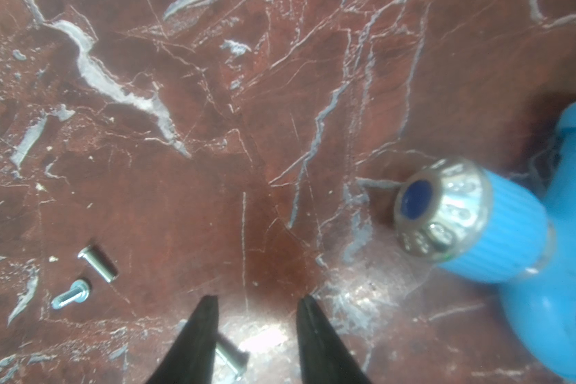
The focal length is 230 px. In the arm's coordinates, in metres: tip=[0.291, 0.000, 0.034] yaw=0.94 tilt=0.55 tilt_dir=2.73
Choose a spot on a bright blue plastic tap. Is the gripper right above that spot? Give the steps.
Bright blue plastic tap: at (471, 221)
Spot straight below the gripper: (264, 284)
Offset right in the picture ≈ 0.069 m
Offset up in the picture ≈ 0.036 m
Picture right, in the arm's axes = (cos(yaw), sin(yaw)) = (cos(0.94), sin(0.94)) = (0.590, 0.808)
Picture up, in the arm's axes = (-sin(yaw), cos(yaw)) = (-0.808, 0.590)
Move = offset right × picture right + offset up × picture up = 0.069 × (0.590, 0.808) + 0.036 × (-0.808, 0.590) = (0.012, 0.077) m
Goal = tip + move = (0.291, 0.000) + (0.012, 0.077) = (0.303, 0.077) m
Distance to move = √(0.012² + 0.077²) = 0.078 m
Lined up (within 0.02 m)? 0.078 ≥ 0.02, so no
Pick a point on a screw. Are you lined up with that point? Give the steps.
Screw: at (77, 294)
Spot straight below the gripper: (264, 284)
Offset right in the picture ≈ -0.103 m
Offset up in the picture ≈ -0.008 m
Picture right, in the arm's axes = (cos(yaw), sin(yaw)) = (cos(0.94), sin(0.94)) = (0.590, 0.808)
Picture up, in the arm's axes = (-sin(yaw), cos(yaw)) = (-0.808, 0.590)
Move = offset right × picture right + offset up × picture up = -0.103 × (0.590, 0.808) + (-0.008) × (-0.808, 0.590) = (-0.054, -0.088) m
Goal = tip + move = (0.291, 0.000) + (-0.054, -0.088) = (0.237, -0.088) m
Distance to move = √((-0.054)² + (-0.088)²) = 0.103 m
Lined up (within 0.02 m)? 0.103 ≥ 0.02, so no
